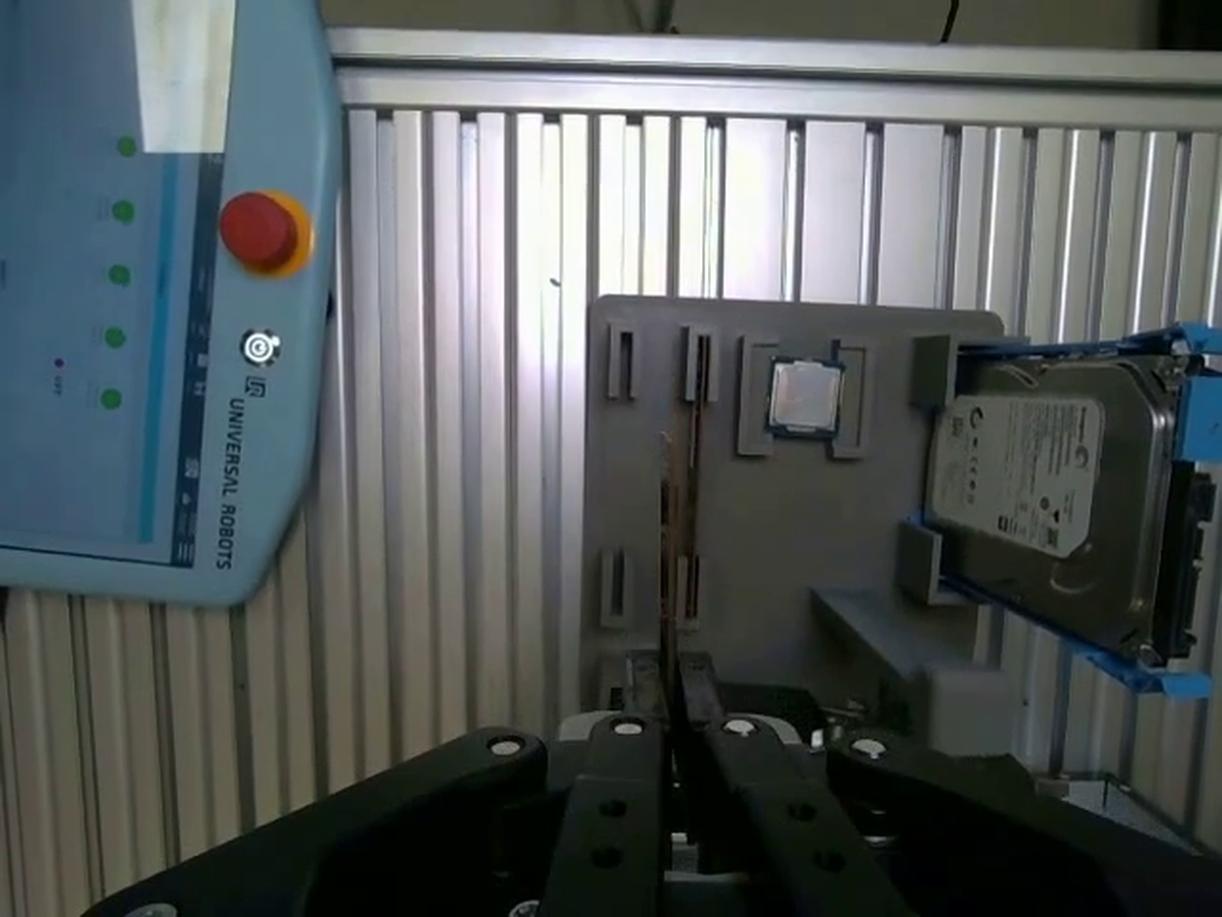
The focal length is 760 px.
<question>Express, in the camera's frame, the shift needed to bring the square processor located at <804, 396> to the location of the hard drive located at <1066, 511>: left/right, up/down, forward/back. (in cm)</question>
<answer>Right by 7.4 cm, down by 5.0 cm, back by 8.7 cm.</answer>
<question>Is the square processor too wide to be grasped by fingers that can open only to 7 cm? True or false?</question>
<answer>False.</answer>
